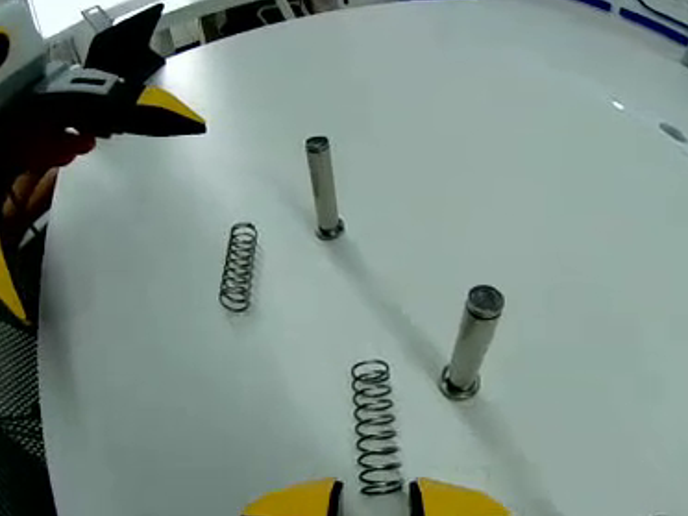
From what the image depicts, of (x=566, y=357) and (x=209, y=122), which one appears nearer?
(x=566, y=357)

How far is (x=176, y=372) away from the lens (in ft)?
0.549

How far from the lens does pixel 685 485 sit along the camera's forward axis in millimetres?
97

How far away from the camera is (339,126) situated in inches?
12.25

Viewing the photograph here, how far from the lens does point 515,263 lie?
0.193 metres

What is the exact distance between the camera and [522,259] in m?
0.195

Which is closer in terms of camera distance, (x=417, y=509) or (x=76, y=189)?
(x=417, y=509)

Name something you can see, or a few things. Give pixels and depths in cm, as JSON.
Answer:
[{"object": "spring", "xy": [374, 424], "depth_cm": 14.3}, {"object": "bare pin", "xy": [466, 343], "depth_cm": 12.0}]

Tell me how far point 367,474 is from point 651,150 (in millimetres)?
369

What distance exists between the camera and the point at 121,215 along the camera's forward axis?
26.5 cm

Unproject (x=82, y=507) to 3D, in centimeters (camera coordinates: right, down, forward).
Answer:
(-12.4, 10.8, 12.0)

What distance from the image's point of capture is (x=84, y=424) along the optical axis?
5.93 inches

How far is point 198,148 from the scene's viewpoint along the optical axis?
12.46 inches

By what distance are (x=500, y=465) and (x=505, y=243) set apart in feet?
0.401

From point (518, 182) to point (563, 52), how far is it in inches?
16.73

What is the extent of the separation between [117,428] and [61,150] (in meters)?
0.184

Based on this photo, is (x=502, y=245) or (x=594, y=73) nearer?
(x=502, y=245)

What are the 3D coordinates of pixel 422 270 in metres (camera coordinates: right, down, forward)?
(0.040, 0.006, 0.195)
